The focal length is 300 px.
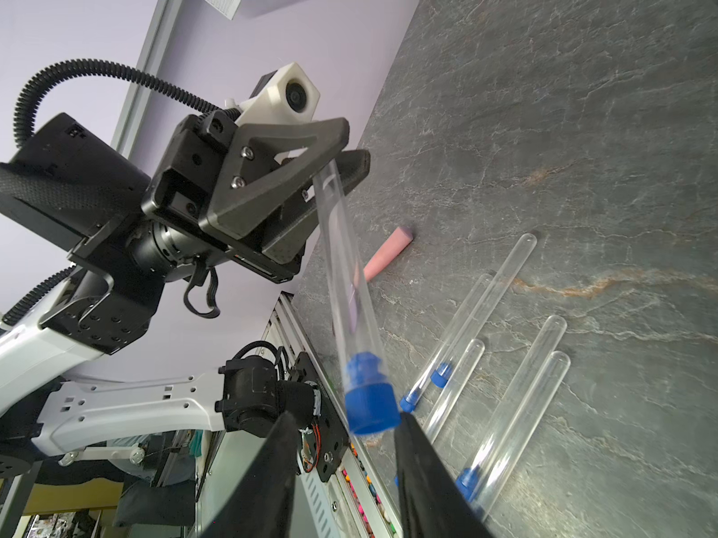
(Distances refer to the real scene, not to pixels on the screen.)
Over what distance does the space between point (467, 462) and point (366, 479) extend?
0.15 metres

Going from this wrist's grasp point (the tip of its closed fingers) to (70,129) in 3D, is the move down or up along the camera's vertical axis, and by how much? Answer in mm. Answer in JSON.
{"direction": "up", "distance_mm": 126}

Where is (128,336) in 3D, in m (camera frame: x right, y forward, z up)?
(-0.173, 0.217, -0.047)

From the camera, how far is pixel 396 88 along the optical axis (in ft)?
1.84

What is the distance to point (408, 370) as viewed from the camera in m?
0.35

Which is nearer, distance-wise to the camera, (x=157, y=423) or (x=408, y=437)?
(x=408, y=437)

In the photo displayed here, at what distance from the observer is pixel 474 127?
378 mm

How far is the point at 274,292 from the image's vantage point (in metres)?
0.73

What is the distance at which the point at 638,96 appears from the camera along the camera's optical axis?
249 millimetres

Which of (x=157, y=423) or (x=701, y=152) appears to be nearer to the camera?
(x=701, y=152)

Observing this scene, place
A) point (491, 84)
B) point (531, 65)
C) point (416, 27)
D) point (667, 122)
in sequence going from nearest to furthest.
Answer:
point (667, 122) → point (531, 65) → point (491, 84) → point (416, 27)

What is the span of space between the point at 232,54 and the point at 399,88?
12.08 inches

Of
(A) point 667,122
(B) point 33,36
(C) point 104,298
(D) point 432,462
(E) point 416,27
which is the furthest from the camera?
(E) point 416,27

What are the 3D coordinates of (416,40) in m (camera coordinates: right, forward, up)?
(0.104, 0.550, 0.391)

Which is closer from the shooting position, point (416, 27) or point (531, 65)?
point (531, 65)

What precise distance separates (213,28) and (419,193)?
1.478ft

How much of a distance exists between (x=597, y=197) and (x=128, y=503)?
167.1cm

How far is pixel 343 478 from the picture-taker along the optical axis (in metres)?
0.39

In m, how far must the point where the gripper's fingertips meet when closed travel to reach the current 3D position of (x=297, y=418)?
0.38

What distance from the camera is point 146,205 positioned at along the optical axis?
0.14m

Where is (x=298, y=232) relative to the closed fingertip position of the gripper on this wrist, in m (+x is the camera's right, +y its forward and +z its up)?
(-0.032, 0.081, 0.069)

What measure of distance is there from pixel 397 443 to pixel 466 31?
0.54 metres

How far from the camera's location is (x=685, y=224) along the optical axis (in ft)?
0.68

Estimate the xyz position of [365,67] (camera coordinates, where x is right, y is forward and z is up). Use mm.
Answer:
(12, 623, 394)

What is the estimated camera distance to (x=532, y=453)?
0.24m

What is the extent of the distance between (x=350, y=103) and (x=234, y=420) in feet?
1.92

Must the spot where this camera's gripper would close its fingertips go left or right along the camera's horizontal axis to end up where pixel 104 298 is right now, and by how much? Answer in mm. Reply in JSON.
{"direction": "left", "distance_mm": 168}
